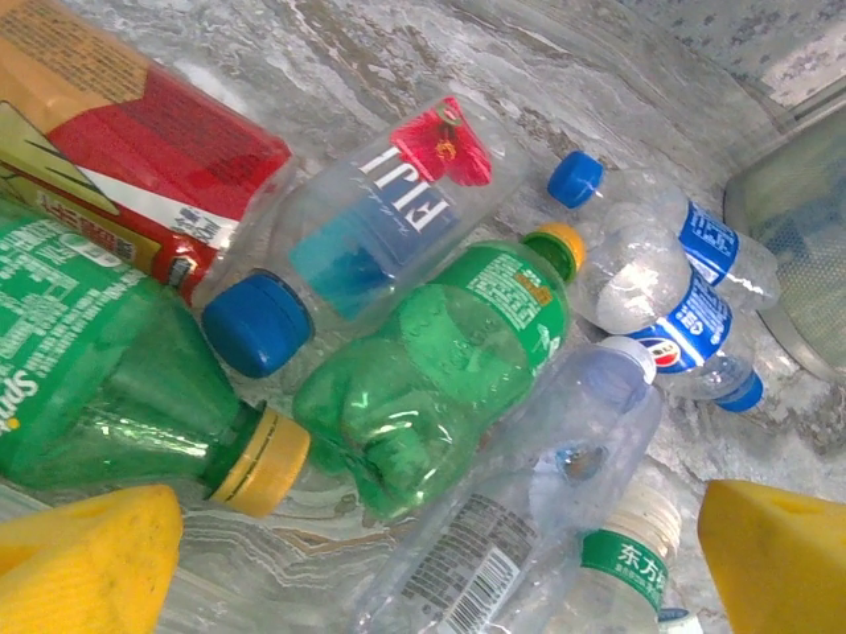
Question: Suppose the wrist-camera picture is spun 180 degrees. Of the crushed green bottle at x=436, y=370 or the Fiji bottle at x=357, y=238, which ends up closer to the image's top?
Answer: the crushed green bottle

Question: A graduated filter darkens the photo progressively toward its bottom edge. Which of the crushed green bottle at x=436, y=370 or the Fiji bottle at x=357, y=238 gets darkened more?
Answer: the crushed green bottle

